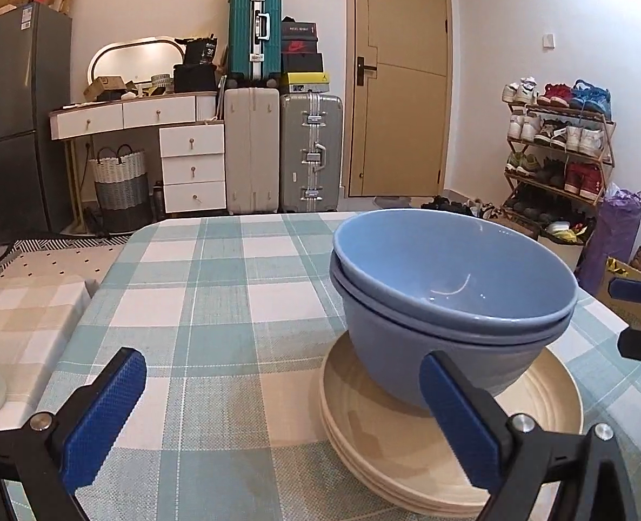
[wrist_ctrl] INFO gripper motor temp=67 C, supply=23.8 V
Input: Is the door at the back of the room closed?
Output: Yes, it's closed.
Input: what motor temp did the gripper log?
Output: 67 C
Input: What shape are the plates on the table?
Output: They're round.
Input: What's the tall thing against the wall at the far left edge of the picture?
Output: A dark grey fridge
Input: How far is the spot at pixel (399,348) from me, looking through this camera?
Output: 18.0cm
